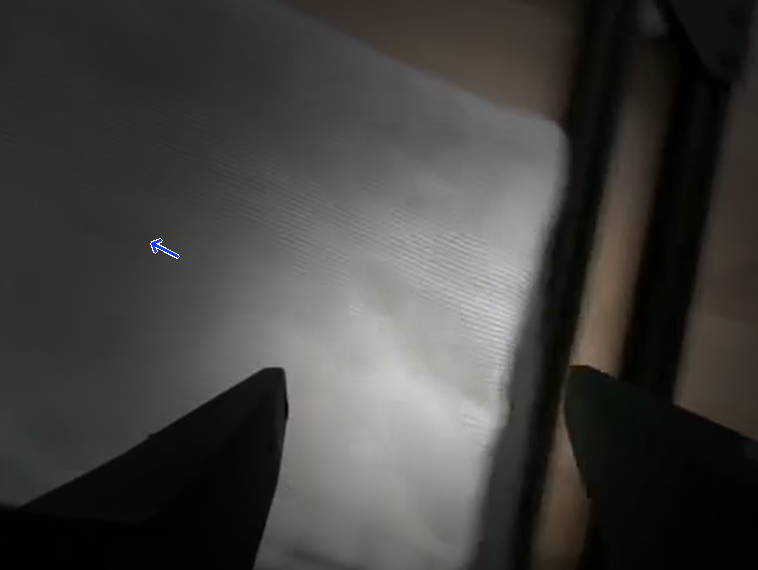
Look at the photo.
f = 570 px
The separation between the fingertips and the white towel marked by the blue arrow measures 15.2 cm.
